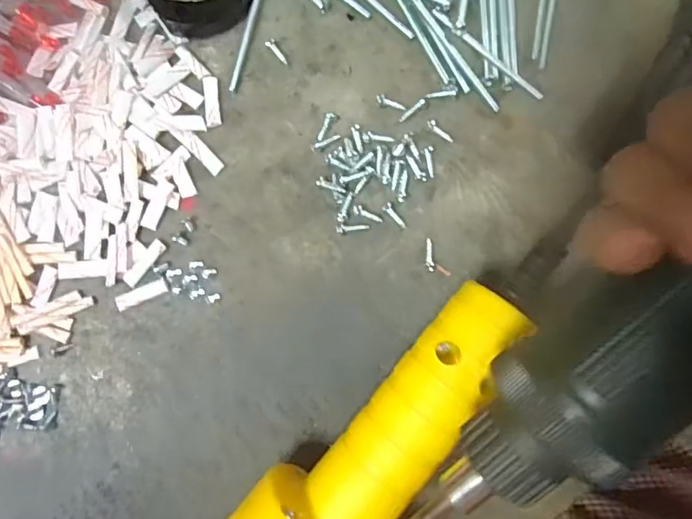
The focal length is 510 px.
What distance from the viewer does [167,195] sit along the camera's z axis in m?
0.219

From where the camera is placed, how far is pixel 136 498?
20.7 centimetres

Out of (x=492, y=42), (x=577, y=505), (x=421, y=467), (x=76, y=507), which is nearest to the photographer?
(x=421, y=467)

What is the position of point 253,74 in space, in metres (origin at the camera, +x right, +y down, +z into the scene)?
(-0.043, -0.085, 0.229)

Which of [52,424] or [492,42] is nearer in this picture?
[52,424]

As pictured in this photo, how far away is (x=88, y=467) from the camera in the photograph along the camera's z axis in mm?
208

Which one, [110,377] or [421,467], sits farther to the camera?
[110,377]

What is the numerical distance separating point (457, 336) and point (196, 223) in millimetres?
121

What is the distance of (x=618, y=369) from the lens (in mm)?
129

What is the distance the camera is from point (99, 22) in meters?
0.221

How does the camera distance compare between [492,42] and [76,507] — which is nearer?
[76,507]

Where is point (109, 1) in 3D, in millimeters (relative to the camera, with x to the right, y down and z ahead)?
(-110, -119, 224)

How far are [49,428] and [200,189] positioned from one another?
12.2 centimetres

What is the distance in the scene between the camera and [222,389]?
0.706 feet

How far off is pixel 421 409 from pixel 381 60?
15.5cm

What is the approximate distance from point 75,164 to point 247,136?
7.7cm

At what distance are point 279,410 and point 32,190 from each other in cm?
14.7

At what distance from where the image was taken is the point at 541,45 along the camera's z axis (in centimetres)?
23.6

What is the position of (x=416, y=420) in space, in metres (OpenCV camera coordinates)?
(0.023, 0.055, 0.176)

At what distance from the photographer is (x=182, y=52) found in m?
0.225

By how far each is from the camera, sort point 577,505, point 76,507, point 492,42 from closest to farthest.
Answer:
point 76,507
point 492,42
point 577,505

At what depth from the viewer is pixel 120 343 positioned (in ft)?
0.703

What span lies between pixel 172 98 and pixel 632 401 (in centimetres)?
20.6
